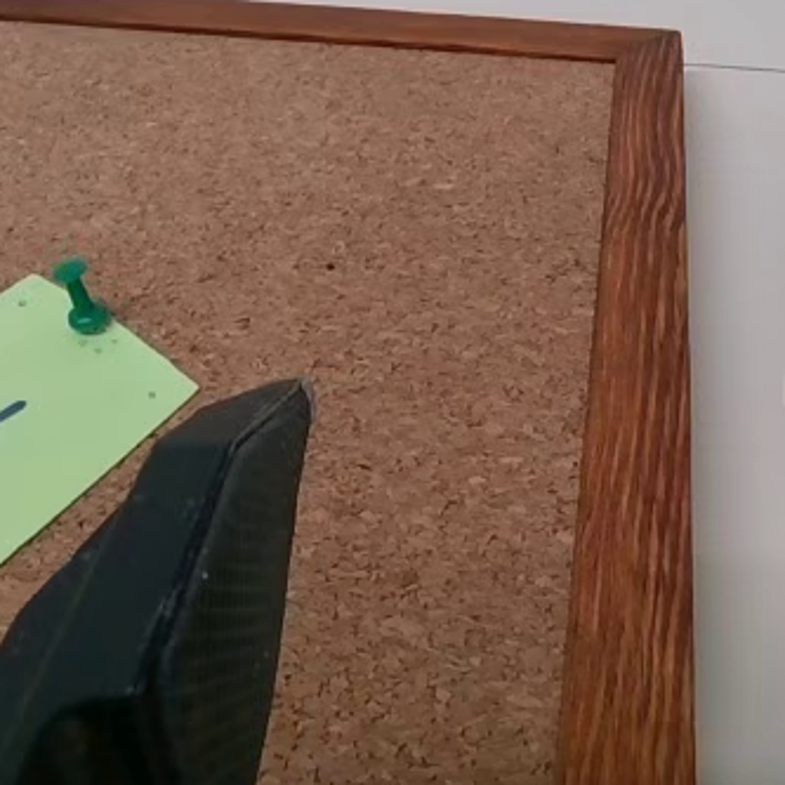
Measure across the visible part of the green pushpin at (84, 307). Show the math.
Actual span ≈ 1.5 cm
Endpoints: (61, 261), (97, 333)
Apparent span = √((97 - 61)² + (333 - 261)²) = 80 px
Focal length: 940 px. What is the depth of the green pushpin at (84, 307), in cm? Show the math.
Depth = focal length · actual span / apparent span = 940 · 1.5 / 80 = 17.6 cm
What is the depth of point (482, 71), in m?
0.26
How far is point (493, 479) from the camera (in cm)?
15.7
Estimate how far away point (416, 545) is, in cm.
14.8
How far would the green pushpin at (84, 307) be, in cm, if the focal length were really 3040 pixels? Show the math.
Depth = focal length · actual span / apparent span = 3040 · 1.5 / 80 = 57.0 cm
